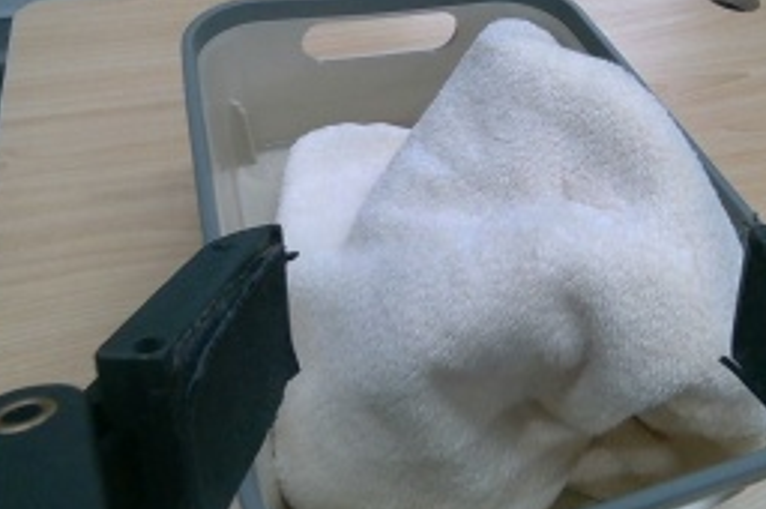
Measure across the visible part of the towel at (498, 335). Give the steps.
Physical span ≈ 14.5 cm
Endpoints: (421, 120), (556, 494)
Apparent span = √((556 − 421)² + (494 − 120)²) = 398 px
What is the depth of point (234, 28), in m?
0.310
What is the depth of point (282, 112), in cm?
35.4
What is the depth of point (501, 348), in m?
0.179
